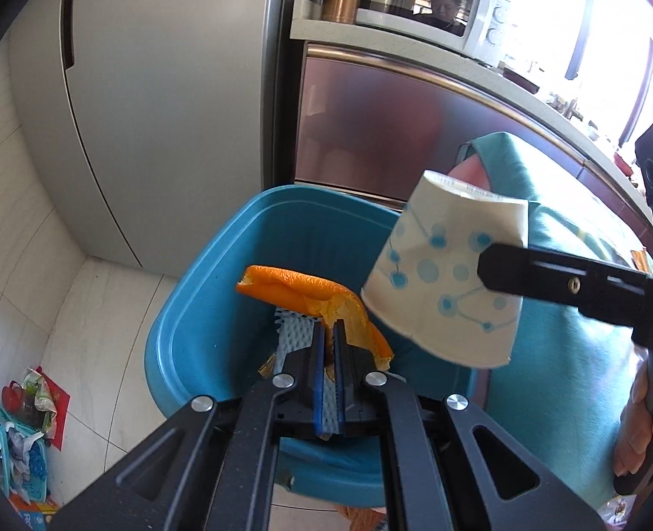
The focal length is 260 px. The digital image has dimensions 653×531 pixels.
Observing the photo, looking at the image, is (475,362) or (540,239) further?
(540,239)

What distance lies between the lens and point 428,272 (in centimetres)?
11.2

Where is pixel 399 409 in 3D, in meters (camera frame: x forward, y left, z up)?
(0.063, -0.020, -0.040)

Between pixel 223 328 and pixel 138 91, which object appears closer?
pixel 223 328

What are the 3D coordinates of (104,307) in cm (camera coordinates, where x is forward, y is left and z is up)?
(74.1, 86.7, -17.0)

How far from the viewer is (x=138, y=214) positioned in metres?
0.599

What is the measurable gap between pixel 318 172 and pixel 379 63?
28.3 cm

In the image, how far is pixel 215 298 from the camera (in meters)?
0.185

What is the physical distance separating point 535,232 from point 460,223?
131 millimetres

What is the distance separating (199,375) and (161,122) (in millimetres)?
479

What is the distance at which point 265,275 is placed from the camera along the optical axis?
0.129 metres

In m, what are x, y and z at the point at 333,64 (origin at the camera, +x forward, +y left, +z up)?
(0.371, -0.012, 0.361)

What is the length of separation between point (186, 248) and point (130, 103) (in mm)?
453

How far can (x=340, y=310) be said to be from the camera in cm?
12.6

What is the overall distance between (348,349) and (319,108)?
48.6 cm

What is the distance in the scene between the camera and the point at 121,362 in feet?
2.128

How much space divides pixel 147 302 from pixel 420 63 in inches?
41.93

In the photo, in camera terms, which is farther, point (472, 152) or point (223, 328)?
point (472, 152)

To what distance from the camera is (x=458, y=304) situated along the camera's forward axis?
0.105 m

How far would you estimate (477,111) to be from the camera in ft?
1.269

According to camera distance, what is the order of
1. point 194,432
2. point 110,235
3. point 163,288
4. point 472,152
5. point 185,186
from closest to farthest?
point 194,432, point 472,152, point 185,186, point 110,235, point 163,288

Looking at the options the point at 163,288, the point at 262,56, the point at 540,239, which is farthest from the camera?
the point at 163,288

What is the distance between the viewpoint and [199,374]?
0.171 meters
